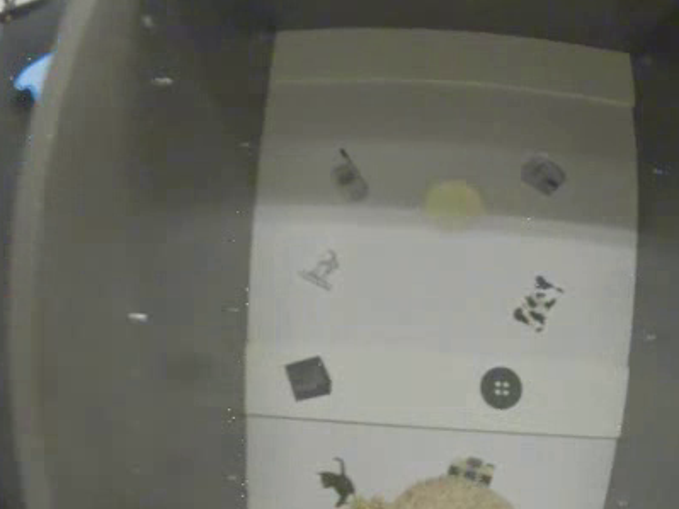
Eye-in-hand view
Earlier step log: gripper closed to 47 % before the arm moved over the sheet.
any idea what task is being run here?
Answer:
It's unclear from one frame, but it may involve picking out or pointing to pictures on a white sheet.
Give the 3D distance separating the spot at (119, 343) and the spot at (256, 482). [centimetres] Round it.
Answer:
27
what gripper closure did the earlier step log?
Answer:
47 %
If I drew a straight line from the spot at (317, 416) to the spot at (633, 499), how long would it be? [centimetres] Round it.
Answer:
29
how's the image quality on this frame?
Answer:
Dim, grainy and a bit blurry
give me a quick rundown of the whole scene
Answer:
A long pale sheet with small, mostly dark pictures in two columns lies against a dark grey surface, including a button, a cat and a dark cube. There's a faint yellow round spot near the upper part and a fuzzy tan object at the bottom edge. A bit of bright blue shows at the upper left.
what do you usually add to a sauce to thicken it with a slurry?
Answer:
Cornstarch mixed with cold water
